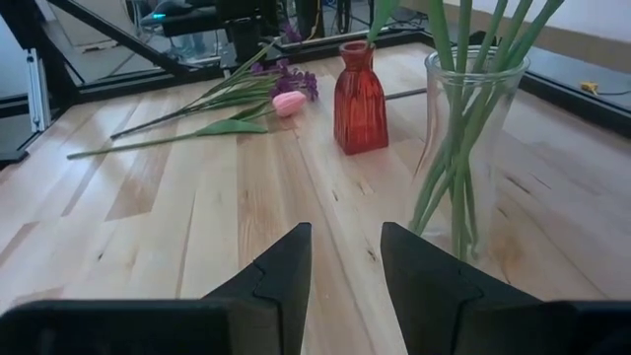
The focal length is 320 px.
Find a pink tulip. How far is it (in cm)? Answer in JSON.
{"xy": [288, 103], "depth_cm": 45.3}
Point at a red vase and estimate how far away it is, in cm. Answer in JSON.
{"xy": [360, 128], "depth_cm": 34.9}
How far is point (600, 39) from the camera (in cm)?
14.5
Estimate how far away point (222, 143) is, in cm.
41.8
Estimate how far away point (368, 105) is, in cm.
34.0
